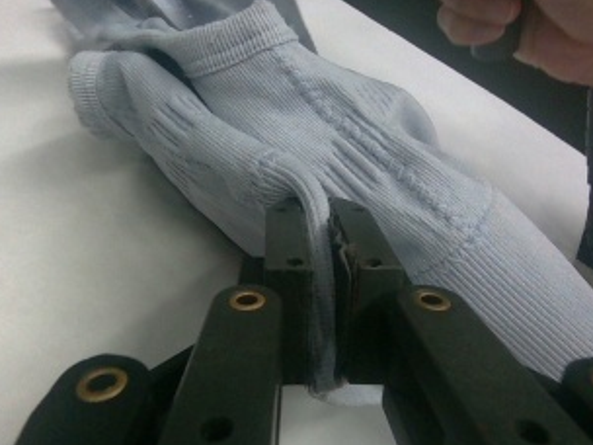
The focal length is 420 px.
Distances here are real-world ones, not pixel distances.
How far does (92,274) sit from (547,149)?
0.400 metres

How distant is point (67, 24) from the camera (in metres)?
0.268

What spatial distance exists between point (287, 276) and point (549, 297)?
0.085 meters

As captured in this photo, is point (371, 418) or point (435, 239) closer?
point (435, 239)

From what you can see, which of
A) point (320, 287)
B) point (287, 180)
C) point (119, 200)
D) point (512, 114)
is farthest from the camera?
point (512, 114)

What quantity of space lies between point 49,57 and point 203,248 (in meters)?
0.159

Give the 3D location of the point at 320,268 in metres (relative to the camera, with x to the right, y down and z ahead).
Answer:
(0.006, 0.012, 0.108)

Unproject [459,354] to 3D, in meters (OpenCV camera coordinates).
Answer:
(0.023, 0.019, 0.062)

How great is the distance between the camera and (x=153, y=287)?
0.170m

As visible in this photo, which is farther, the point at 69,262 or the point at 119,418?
the point at 69,262

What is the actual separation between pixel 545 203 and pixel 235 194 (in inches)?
11.05

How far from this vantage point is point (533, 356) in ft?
0.382

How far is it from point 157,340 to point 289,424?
2.29 inches

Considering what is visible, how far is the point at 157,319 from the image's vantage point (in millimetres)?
162

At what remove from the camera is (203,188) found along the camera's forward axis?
164mm

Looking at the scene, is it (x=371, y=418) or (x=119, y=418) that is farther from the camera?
(x=371, y=418)

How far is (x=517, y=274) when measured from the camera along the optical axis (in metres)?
0.126

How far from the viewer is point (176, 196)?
0.675 feet

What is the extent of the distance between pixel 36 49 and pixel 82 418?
0.262 metres

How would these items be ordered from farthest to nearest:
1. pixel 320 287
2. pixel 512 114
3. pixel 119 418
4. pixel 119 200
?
pixel 512 114
pixel 119 200
pixel 320 287
pixel 119 418

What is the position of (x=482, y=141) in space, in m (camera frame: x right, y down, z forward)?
(0.156, -0.068, 0.363)

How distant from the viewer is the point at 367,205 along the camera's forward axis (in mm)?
144

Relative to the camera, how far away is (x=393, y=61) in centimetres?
41.0
